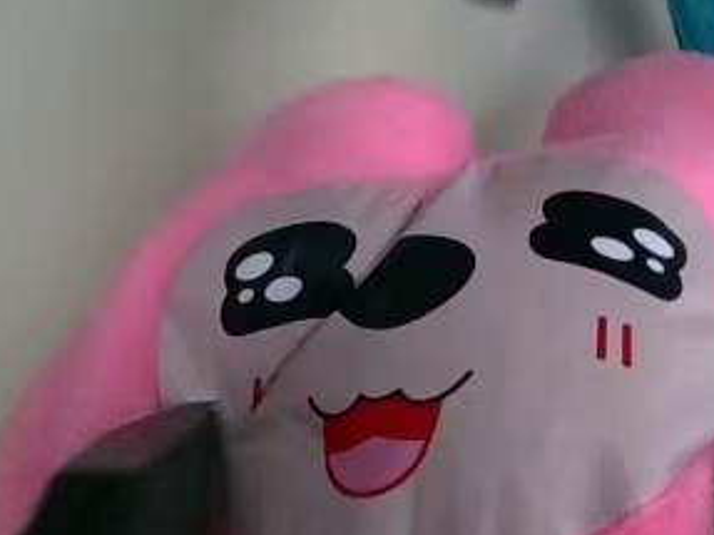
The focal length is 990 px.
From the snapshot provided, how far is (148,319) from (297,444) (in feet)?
0.092

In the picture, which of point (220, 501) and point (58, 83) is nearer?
point (220, 501)

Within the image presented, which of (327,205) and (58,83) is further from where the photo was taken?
(58,83)

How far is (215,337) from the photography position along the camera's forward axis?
101mm

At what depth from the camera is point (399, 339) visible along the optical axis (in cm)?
9.0

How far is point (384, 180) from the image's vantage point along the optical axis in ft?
0.358

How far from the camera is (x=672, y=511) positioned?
7.8 centimetres

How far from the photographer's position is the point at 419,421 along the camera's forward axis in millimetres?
84

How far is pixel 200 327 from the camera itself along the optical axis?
0.337 ft

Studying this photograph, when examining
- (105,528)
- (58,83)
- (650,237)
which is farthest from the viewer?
(58,83)

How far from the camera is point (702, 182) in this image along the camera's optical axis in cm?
10.4

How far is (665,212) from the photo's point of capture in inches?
3.88

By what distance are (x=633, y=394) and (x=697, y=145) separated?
0.127 ft

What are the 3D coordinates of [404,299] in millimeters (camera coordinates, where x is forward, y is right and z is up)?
(93, 5, -3)

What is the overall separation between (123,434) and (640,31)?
0.127 meters

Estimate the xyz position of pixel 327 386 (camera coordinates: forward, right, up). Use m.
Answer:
(0.090, -0.003, -0.011)

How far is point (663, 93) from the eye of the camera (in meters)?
0.118

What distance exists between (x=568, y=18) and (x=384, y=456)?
11.6 cm

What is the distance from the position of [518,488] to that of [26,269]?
84 mm

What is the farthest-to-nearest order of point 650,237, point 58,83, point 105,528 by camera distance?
point 58,83 → point 650,237 → point 105,528

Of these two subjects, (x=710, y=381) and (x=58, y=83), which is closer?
(x=710, y=381)

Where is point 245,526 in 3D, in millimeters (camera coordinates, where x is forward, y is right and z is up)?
(88, -10, -23)
